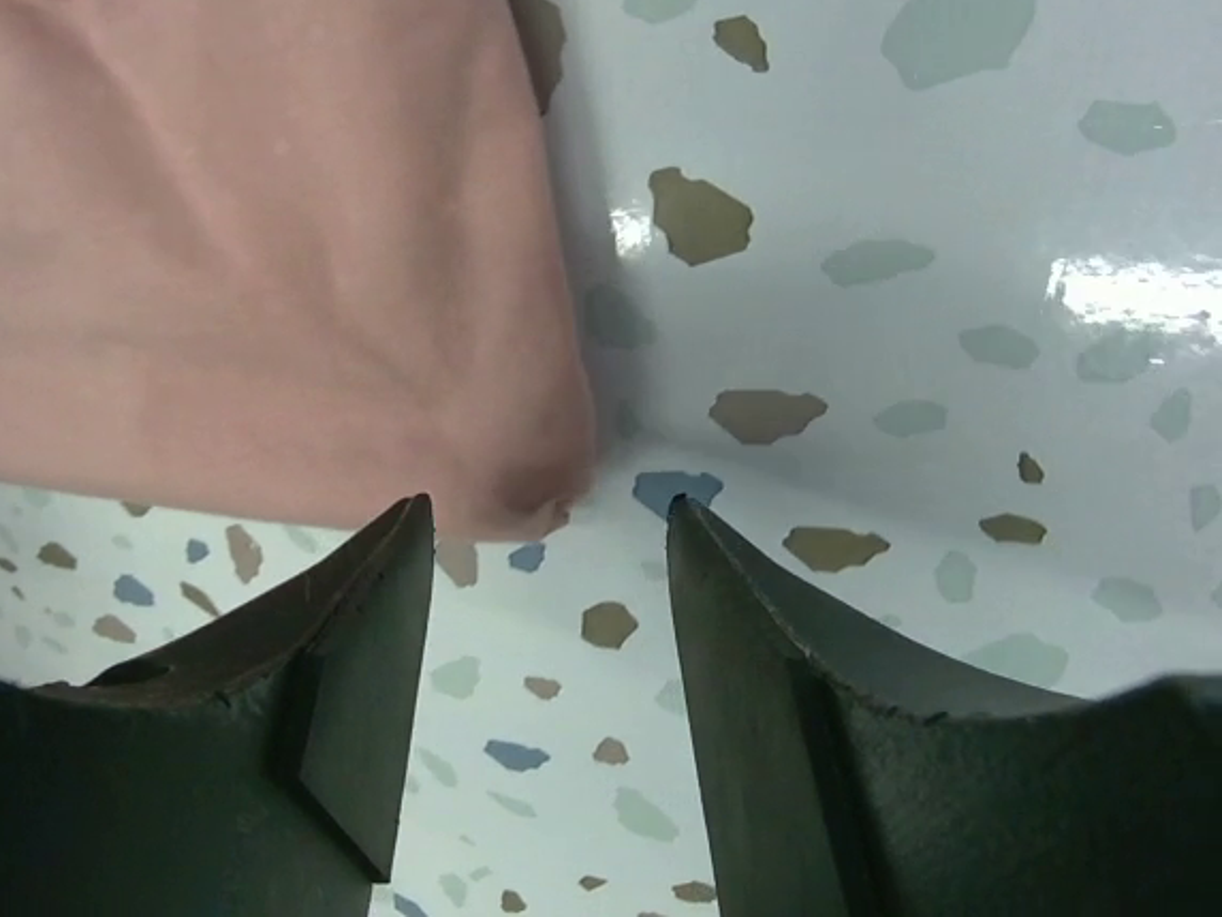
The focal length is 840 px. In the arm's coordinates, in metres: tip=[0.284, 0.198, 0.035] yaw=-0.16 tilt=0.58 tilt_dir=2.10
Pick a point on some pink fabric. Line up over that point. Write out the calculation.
Pink fabric: at (208, 238)
Spot straight below the gripper: (592, 462)
Gap right in the picture ≈ -0.080 m
Gap up in the picture ≈ 0.041 m
Picture right, in the arm's axes = (cos(yaw), sin(yaw)) = (cos(-0.16), sin(-0.16)) = (0.987, -0.159)
Picture up, in the arm's axes = (-sin(yaw), cos(yaw)) = (0.159, 0.987)
Move = gap right · picture right + gap up · picture up = -0.080 · (0.987, -0.159) + 0.041 · (0.159, 0.987) = (-0.072, 0.053) m
New position = tip + move = (0.284, 0.198) + (-0.072, 0.053) = (0.212, 0.251) m
Length of the move = √((-0.072)² + 0.053²) = 0.089 m
Lined up to begin with (within 0.02 m)? 0.089 ≥ 0.02, so no
